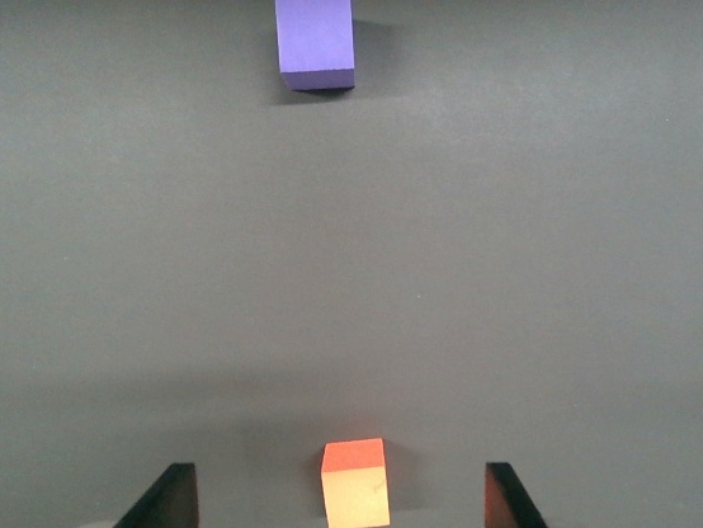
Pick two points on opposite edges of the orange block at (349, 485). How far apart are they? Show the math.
Physical size ≈ 6.3 cm
Endpoints: (321, 488), (387, 482)
Size in pixels = √((387 - 321)² + (488 - 482)²) = 66 px
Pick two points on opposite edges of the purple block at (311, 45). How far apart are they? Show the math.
Physical size ≈ 6.2 cm
Endpoints: (278, 45), (354, 45)
Size in pixels = 354 - 278 = 76 px
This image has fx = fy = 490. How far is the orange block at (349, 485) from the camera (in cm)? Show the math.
Depth = focal length · physical size / size in pixels = 490 · 6.3 / 66 = 46.8 cm
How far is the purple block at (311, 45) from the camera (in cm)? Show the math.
Depth = focal length · physical size / size in pixels = 490 · 6.2 / 76 = 40.0 cm
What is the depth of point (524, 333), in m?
0.50
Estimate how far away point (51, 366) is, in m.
0.51
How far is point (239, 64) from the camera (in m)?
0.46
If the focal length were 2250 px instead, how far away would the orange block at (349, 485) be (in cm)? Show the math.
Depth = focal length · physical size / size in pixels = 2250 · 6.3 / 66 = 214.8 cm
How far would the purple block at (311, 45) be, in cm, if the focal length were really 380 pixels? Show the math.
Depth = focal length · physical size / size in pixels = 380 · 6.2 / 76 = 31.0 cm
